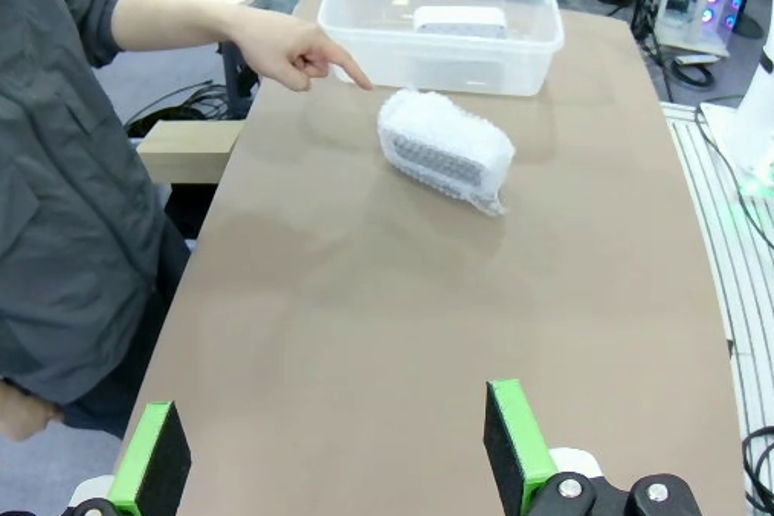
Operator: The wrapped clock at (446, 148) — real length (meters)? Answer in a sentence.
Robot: At its longest, the wrapped clock at (446, 148) measures roughly 0.16 metres.
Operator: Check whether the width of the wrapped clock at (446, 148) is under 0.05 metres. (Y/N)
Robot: N
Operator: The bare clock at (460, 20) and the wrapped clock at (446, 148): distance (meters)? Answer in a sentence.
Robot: The real-world distance between the bare clock at (460, 20) and the wrapped clock at (446, 148) is approximately 0.27 metres.
